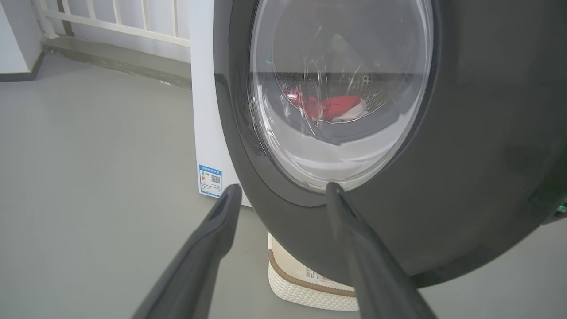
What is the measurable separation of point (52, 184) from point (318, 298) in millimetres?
783

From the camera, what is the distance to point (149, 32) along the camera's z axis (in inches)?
38.44

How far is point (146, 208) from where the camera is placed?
598 millimetres

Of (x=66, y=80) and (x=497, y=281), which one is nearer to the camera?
(x=497, y=281)

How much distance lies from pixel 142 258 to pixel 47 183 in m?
0.41

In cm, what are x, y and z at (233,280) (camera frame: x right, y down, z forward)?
(-11.4, 29.4, 49.5)

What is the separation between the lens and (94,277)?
0.44m

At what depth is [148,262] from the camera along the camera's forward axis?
487mm

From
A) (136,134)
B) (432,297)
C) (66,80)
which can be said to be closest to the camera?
(432,297)

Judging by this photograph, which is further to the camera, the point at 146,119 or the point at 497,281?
the point at 146,119

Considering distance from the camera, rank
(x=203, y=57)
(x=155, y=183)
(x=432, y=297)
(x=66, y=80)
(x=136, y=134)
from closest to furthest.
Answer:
1. (x=203, y=57)
2. (x=432, y=297)
3. (x=155, y=183)
4. (x=136, y=134)
5. (x=66, y=80)

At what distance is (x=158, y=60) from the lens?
1091 mm

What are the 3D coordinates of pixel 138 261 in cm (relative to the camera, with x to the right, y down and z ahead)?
(-33.2, 24.8, 48.4)

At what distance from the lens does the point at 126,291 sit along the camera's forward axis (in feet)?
1.42

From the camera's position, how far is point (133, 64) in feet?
3.39

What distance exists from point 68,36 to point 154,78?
1.759 ft

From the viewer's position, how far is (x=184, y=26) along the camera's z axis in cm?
94.8

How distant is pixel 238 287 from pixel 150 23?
115.1cm

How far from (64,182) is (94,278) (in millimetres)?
348

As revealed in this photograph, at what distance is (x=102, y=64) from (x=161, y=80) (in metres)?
0.35

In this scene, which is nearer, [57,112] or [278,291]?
[278,291]

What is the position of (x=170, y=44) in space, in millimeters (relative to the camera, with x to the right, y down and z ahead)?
(-567, -555, 1067)

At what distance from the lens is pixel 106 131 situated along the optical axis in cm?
80.5
